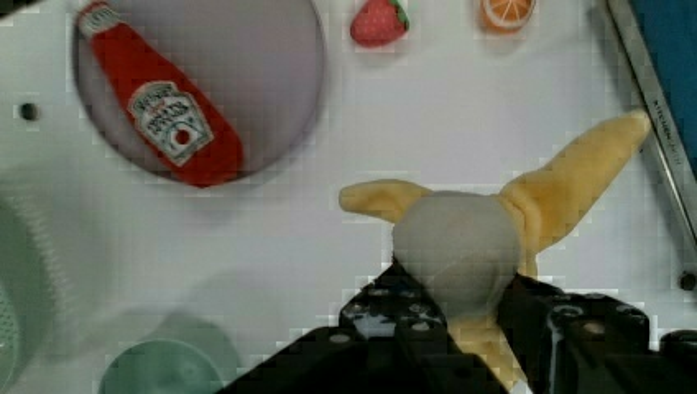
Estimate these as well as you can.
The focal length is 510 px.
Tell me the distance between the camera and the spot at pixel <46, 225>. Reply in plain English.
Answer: Looks like 50.5 centimeters.
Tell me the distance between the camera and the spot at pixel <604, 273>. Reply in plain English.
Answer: Looks like 50.7 centimeters.
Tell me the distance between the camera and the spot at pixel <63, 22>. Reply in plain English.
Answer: Looks like 49.7 centimeters.
